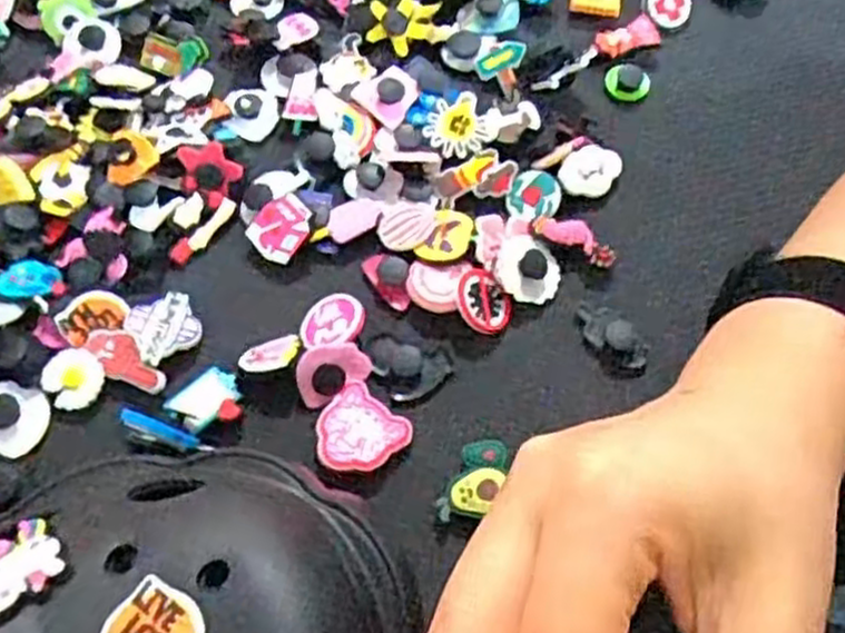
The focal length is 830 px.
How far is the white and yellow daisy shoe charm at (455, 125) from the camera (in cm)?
33.7
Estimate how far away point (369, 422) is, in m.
0.280
